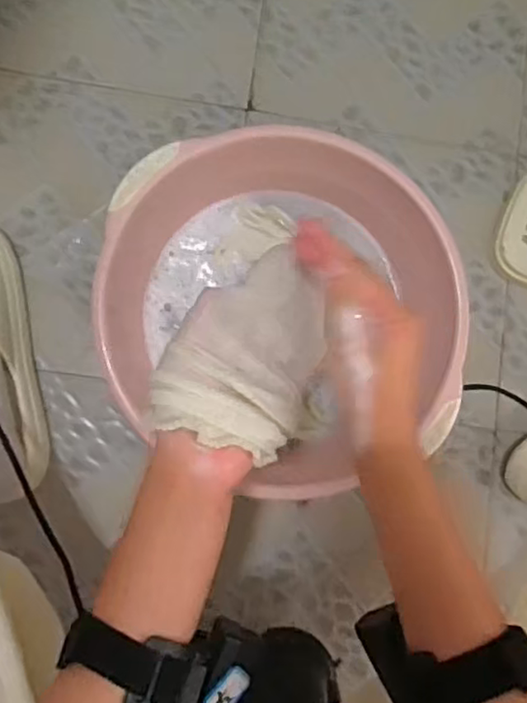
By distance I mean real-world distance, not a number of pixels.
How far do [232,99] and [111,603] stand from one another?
20.00 inches

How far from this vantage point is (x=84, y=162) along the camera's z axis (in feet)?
2.089

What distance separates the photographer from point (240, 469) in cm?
38.3

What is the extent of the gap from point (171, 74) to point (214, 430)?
1.457 ft

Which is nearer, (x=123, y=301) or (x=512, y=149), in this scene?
(x=123, y=301)

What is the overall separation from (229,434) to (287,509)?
11.20 inches

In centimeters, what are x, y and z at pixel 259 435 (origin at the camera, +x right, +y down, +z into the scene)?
(-0.2, 5.0, 38.3)

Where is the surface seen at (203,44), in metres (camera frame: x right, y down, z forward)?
(-0.064, -0.327, 0.652)

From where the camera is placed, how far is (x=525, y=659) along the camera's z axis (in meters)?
0.312

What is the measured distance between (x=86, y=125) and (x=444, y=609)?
55.3cm

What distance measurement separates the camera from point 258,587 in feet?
2.041

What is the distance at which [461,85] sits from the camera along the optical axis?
666 millimetres

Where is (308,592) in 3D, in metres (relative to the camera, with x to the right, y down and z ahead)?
(0.045, 0.231, 0.625)

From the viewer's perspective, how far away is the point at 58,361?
2.061ft

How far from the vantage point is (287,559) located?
630 millimetres

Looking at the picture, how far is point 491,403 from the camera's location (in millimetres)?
650

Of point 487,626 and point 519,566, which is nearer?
point 487,626

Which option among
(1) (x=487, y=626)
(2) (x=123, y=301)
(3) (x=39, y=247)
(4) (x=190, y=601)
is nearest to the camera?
(1) (x=487, y=626)

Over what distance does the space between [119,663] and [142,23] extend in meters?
0.599

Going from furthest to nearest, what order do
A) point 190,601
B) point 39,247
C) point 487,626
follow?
point 39,247
point 190,601
point 487,626

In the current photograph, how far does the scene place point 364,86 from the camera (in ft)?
2.178

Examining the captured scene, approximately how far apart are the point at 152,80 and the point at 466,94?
342mm

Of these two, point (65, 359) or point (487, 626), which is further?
point (65, 359)
